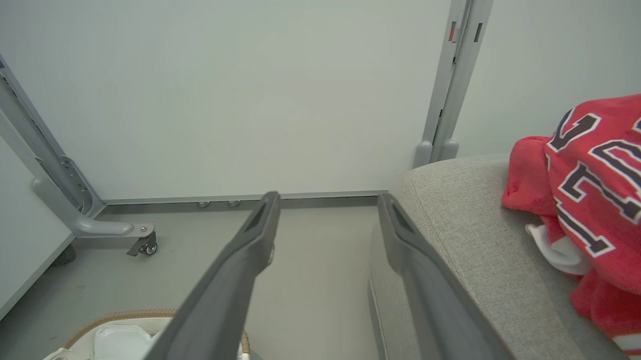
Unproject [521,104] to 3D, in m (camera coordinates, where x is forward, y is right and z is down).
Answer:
(0.571, 0.481, -0.178)

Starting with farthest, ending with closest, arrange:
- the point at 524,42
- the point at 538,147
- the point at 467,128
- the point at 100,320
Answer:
the point at 467,128 → the point at 524,42 → the point at 100,320 → the point at 538,147

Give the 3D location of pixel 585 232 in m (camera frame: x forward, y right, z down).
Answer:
(0.155, 0.177, 0.035)

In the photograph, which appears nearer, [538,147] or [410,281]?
[410,281]

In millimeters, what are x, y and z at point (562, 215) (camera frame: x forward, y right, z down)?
(174, 179, 27)

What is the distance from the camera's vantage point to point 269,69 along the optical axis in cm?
52.1

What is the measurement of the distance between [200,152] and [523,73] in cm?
79.0

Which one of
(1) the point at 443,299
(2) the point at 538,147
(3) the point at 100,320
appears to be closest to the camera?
(1) the point at 443,299

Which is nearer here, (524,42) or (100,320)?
(100,320)

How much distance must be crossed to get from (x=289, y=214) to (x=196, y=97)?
0.408 metres

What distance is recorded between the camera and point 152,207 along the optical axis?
81.4cm

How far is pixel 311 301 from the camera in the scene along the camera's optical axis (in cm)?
54.2

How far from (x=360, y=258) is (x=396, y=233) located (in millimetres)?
574

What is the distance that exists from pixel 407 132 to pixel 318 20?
0.326 metres

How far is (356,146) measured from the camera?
634 mm

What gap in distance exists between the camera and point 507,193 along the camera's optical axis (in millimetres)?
264

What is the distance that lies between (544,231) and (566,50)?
0.553m

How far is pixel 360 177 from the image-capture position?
27.25 inches

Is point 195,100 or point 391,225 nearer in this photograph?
point 391,225

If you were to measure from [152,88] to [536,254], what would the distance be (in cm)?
70.8

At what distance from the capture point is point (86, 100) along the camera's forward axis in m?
0.547

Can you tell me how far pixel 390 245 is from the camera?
0.291ft

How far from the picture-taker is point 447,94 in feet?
1.846
